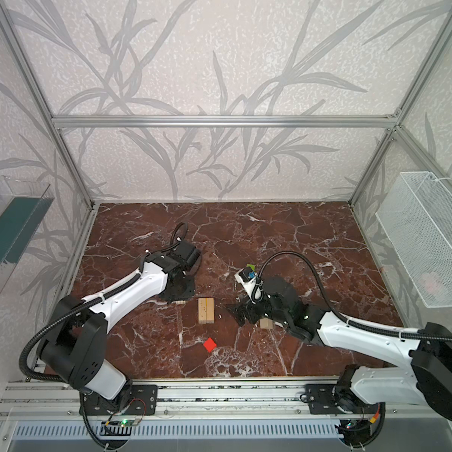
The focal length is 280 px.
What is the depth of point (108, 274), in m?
1.005
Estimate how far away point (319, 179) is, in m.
1.205
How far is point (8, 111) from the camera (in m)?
0.790
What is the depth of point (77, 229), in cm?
119.7
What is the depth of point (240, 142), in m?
1.063
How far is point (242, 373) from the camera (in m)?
0.800
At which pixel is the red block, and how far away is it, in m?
(209, 344), 0.849 m
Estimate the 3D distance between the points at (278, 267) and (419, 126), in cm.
65.3
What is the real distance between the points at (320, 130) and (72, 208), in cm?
102.9
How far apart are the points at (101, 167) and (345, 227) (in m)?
1.039
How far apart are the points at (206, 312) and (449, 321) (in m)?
0.701
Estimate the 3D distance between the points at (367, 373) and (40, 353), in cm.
66.1
